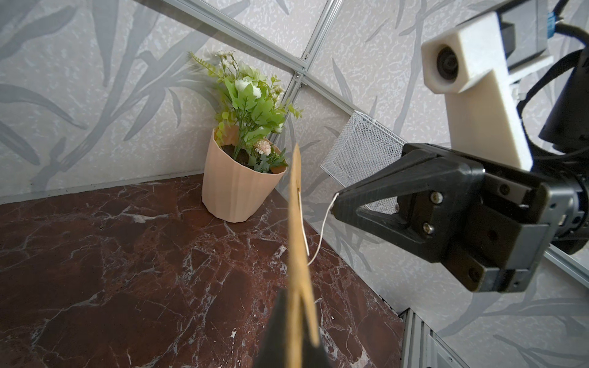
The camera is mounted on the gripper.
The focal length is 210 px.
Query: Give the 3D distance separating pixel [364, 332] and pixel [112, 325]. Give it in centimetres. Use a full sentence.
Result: Measured in 3D, the distance from pixel [364, 332] to pixel [112, 325] is 51.1 cm.
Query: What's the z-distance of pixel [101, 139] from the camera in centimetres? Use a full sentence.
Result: The depth of pixel [101, 139] is 42.7 cm.
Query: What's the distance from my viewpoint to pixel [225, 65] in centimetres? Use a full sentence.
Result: Along the camera's viewing axis, pixel [225, 65] is 47.6 cm out.
